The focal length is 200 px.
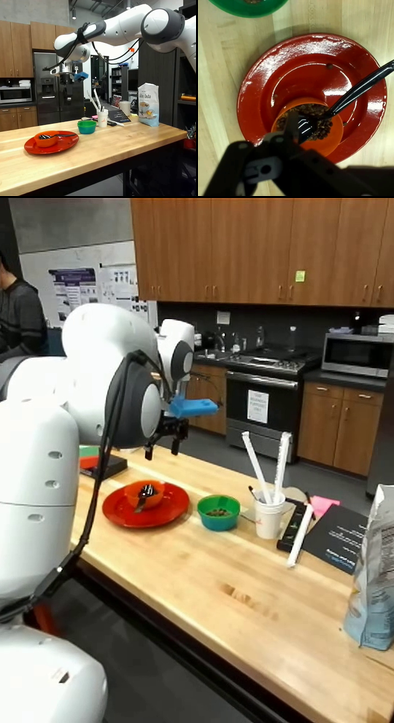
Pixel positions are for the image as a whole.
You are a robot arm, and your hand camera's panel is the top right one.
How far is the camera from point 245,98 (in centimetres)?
32.6

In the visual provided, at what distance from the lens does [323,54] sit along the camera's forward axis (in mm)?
309

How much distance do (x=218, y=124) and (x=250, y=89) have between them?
0.310ft

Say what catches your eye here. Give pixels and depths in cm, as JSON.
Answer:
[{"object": "black spoon", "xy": [364, 86], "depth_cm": 26.9}, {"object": "red plate", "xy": [311, 77], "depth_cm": 33.9}]

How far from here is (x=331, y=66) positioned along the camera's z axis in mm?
329

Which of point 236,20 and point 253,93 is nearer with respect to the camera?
point 236,20

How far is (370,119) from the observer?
35.8 centimetres

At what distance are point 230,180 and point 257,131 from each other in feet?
0.901

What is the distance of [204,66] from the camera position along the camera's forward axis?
0.319 metres

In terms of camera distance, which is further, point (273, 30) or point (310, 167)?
point (273, 30)

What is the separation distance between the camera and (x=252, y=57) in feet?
1.043

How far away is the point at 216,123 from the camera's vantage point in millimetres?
359

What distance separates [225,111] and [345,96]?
202 mm

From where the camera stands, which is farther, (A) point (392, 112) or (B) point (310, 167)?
(A) point (392, 112)

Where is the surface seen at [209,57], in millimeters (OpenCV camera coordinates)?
(-128, -60, 314)

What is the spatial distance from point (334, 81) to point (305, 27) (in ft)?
0.335

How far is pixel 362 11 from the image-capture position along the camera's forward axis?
30.2cm

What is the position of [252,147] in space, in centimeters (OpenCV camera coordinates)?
(-2.3, 2.6, 10.9)
